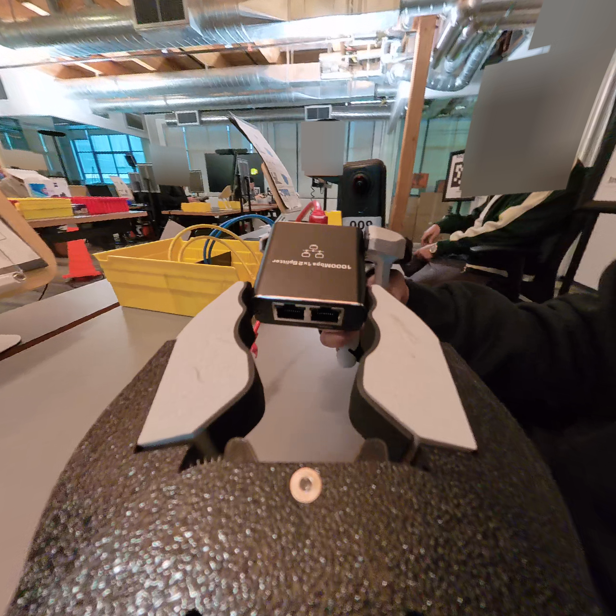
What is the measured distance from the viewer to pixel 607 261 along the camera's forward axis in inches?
96.05

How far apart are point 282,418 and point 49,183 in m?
2.658

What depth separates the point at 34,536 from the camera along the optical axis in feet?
0.496

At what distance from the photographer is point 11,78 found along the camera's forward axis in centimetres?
483.8

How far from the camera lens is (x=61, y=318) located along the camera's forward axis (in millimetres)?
450

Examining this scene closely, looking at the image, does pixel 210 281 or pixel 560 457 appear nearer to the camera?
pixel 560 457

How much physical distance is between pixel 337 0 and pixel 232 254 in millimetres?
3639

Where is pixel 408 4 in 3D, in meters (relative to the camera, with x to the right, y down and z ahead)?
(1.005, -3.040, 2.590)

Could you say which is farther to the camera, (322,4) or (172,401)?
(322,4)

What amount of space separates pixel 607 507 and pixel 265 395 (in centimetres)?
27.2

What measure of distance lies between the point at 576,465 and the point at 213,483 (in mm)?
279

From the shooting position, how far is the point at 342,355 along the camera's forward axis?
0.272 m

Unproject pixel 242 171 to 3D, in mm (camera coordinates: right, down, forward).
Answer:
(-624, -1302, 2470)

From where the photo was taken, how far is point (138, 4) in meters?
2.802

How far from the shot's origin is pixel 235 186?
234.0 centimetres

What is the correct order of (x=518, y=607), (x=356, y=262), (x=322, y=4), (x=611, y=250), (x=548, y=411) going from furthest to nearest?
(x=322, y=4), (x=611, y=250), (x=548, y=411), (x=356, y=262), (x=518, y=607)

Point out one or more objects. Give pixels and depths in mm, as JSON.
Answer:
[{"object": "yellow bin", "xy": [166, 280], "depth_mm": 428}, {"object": "person", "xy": [500, 233], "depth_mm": 1004}, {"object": "red plug", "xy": [316, 215], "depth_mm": 259}, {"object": "black switch", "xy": [313, 263], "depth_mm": 133}, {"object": "grey table", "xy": [66, 383], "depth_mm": 298}]

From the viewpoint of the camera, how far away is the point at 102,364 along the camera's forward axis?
0.331 meters
